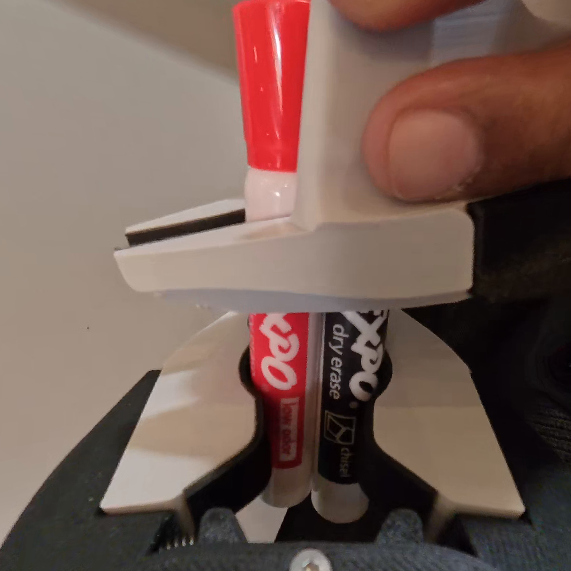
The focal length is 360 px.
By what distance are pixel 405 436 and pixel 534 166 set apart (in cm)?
5.3

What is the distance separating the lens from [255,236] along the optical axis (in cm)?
5.5

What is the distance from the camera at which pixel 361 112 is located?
5.1 cm

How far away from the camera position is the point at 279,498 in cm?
9.7

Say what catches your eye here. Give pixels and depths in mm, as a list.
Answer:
- red marker (280, 401): 89 mm
- black marker (348, 401): 87 mm

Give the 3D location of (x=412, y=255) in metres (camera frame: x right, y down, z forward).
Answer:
(0.019, -0.004, 0.052)

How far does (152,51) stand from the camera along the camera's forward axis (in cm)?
29.9

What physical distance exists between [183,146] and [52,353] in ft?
0.550

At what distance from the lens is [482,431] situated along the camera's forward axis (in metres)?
0.069

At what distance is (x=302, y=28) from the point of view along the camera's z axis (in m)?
0.065

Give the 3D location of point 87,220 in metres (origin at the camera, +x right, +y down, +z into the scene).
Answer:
(-0.132, -0.041, 0.262)

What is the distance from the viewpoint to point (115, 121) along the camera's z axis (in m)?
0.282

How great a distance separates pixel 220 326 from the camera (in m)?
0.111

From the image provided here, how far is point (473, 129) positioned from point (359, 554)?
60mm
